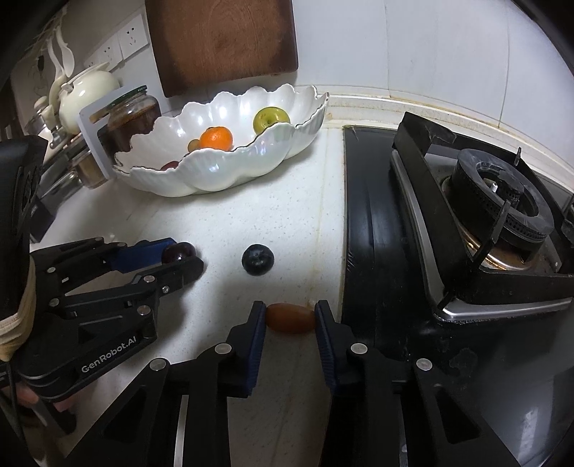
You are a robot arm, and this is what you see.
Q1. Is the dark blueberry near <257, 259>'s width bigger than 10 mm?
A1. yes

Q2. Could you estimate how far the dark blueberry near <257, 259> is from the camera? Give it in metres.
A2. Close to 0.147 m.

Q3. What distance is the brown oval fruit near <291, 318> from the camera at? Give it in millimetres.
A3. About 116 mm.

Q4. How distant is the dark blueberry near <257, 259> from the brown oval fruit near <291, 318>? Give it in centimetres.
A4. They're about 4.9 cm apart.

